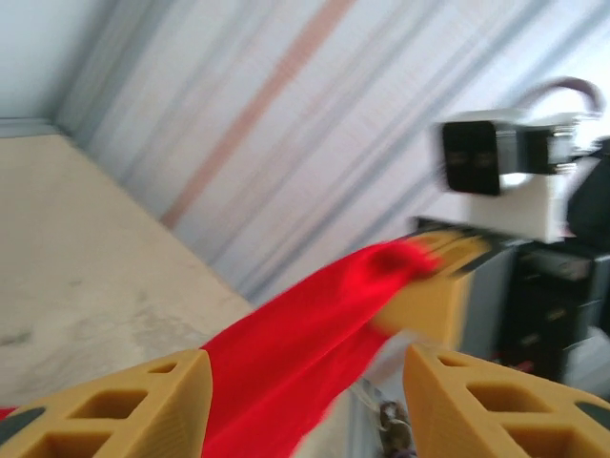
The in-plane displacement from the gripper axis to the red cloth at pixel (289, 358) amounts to 6 mm left and 40 mm down.
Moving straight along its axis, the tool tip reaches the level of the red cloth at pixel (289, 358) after 41 mm.
